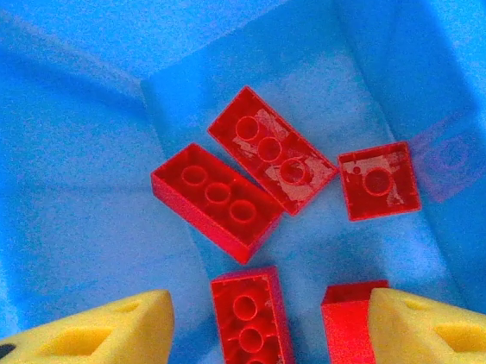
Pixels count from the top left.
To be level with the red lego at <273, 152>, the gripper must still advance 0.091 metres.
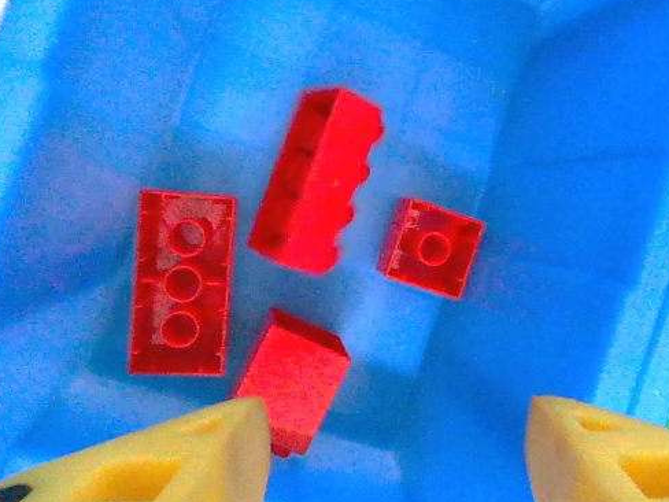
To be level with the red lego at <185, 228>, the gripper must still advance 0.100 metres.
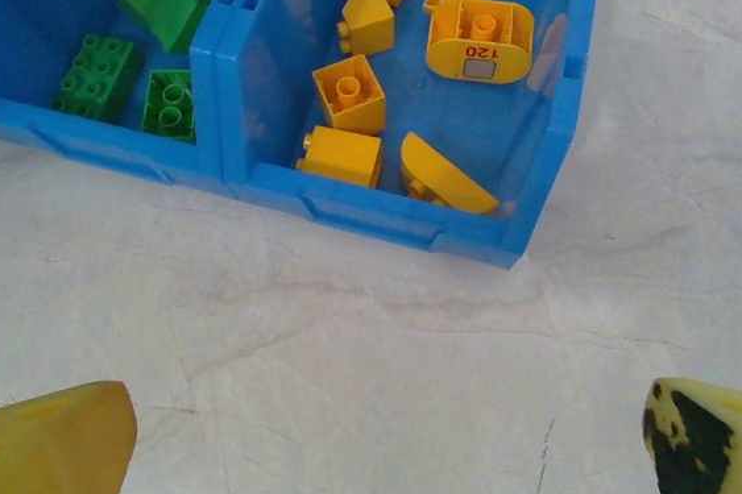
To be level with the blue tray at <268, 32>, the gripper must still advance 0.188 metres.
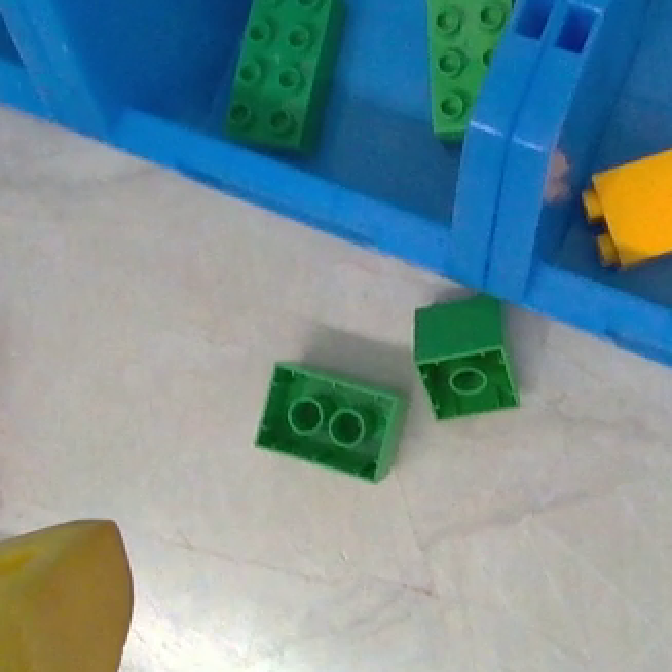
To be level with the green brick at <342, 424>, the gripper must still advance 0.168 metres.
